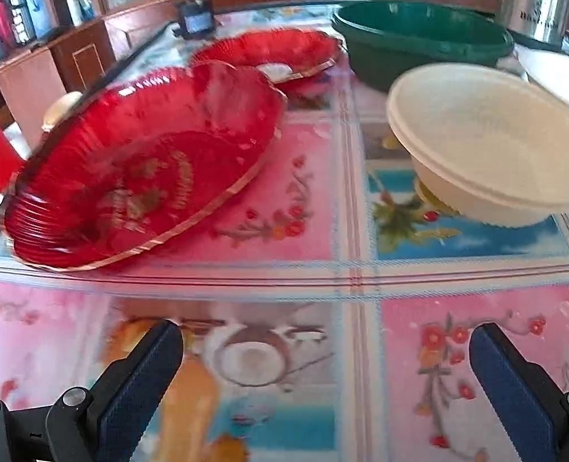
Which sits in front relative to the camera, the surface at (458, 81) or the surface at (351, 430)?
Answer: The surface at (351, 430).
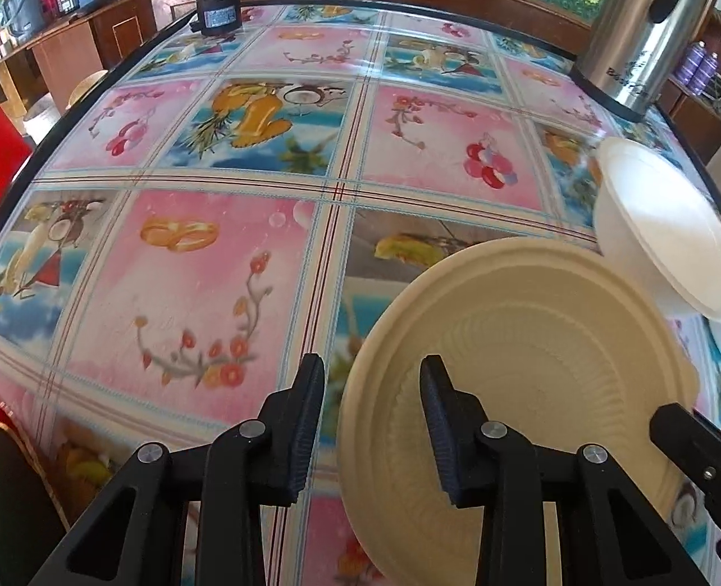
Which sits in front relative to the camera, the surface at (531, 345) or the surface at (588, 86)?
Answer: The surface at (531, 345).
